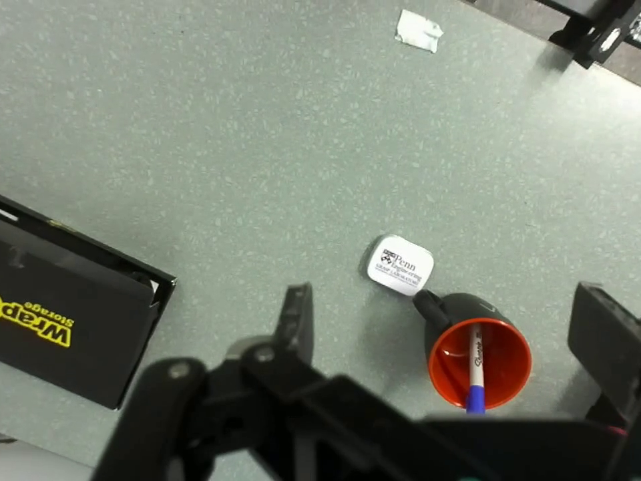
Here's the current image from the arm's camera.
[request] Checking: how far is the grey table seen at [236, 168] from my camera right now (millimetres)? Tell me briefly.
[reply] Looks like 488 mm.
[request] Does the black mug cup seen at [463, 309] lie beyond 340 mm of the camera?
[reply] yes
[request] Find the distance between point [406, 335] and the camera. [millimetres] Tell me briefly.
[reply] 515 mm.
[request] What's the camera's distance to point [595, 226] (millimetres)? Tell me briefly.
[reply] 473 mm or so.
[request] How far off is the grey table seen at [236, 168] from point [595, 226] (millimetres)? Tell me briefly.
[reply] My estimate is 360 mm.
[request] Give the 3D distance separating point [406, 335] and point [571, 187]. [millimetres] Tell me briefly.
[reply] ~223 mm
